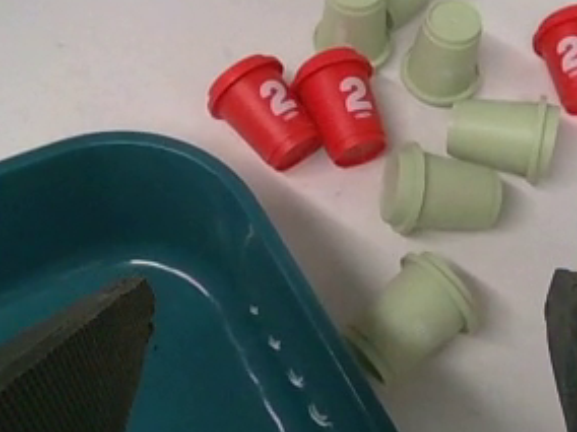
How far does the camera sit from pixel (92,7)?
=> 38.7 cm
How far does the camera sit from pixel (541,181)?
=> 33.9 cm
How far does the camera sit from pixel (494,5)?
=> 39.6 cm
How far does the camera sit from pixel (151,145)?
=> 26.4 cm
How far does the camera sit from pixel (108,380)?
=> 13.1 cm
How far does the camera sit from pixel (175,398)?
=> 28.3 cm
